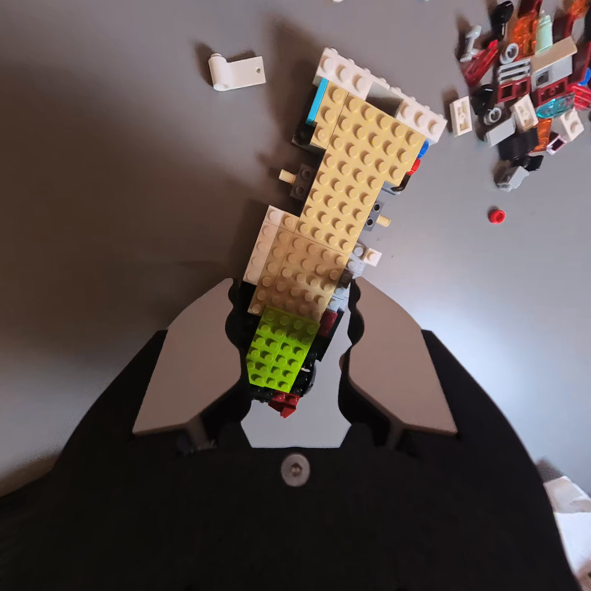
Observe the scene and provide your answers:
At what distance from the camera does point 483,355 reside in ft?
0.612

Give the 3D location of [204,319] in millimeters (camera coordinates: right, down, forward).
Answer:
(-35, 9, 95)

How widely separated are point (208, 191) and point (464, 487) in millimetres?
149

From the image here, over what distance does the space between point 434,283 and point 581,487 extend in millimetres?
301

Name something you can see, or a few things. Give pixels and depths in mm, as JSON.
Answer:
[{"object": "lime plate", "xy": [281, 348], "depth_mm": 140}]

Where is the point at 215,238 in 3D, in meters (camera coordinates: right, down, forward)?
(-0.045, -0.032, 0.140)

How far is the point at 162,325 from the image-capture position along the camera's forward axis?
0.502 feet

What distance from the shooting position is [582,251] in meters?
0.167

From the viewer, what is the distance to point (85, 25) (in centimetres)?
10.6

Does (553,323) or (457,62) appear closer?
(457,62)

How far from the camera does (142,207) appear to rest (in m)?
0.131

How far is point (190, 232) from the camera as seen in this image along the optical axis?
13.8 cm

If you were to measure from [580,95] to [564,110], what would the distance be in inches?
0.51

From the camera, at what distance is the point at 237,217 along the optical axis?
5.43 inches

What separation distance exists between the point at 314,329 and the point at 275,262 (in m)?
0.042

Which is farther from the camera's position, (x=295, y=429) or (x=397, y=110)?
(x=295, y=429)

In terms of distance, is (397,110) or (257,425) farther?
(257,425)

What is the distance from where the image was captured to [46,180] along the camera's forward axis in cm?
12.3
